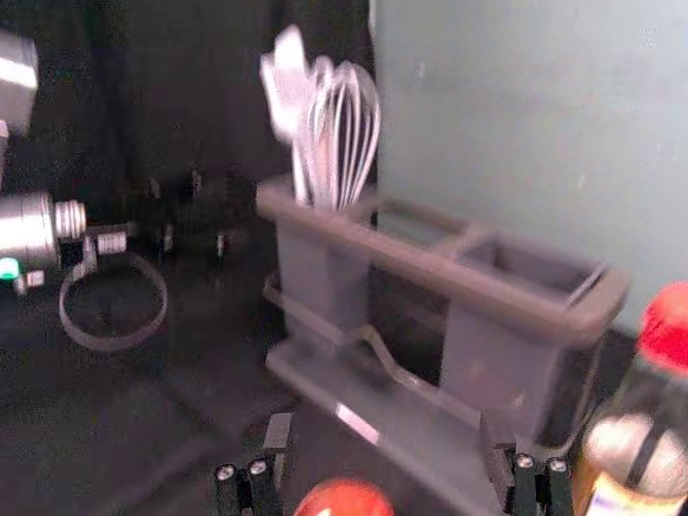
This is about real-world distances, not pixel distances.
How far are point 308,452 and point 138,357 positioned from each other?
0.188 m

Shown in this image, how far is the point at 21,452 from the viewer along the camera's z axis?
0.337 metres

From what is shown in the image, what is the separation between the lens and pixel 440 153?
0.878 m

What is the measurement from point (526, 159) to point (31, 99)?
2.256ft

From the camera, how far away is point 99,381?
395 millimetres

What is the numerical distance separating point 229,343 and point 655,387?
339mm

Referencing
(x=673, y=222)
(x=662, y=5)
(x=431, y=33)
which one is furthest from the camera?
(x=431, y=33)

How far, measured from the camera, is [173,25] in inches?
29.24

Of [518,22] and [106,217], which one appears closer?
[106,217]

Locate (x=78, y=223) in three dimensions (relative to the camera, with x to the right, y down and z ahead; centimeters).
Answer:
(-21.7, -2.8, 38.1)

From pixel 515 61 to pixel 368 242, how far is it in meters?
0.601

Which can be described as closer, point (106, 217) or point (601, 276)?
point (601, 276)

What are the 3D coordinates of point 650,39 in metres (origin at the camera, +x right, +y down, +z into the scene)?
(0.398, -0.283, 0.584)

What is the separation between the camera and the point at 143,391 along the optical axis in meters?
0.383

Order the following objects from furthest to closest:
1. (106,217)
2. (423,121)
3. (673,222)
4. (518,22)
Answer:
(423,121) → (518,22) → (673,222) → (106,217)

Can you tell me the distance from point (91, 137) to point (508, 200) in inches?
27.78

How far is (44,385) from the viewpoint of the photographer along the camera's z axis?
1.290 ft

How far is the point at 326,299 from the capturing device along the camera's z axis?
329 millimetres

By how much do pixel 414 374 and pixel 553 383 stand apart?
0.181 metres

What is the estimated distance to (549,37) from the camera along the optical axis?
66.9 centimetres

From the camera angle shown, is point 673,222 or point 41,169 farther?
point 41,169

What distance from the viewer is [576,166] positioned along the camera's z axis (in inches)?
27.77

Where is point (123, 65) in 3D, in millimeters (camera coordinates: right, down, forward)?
(-349, -305, 735)
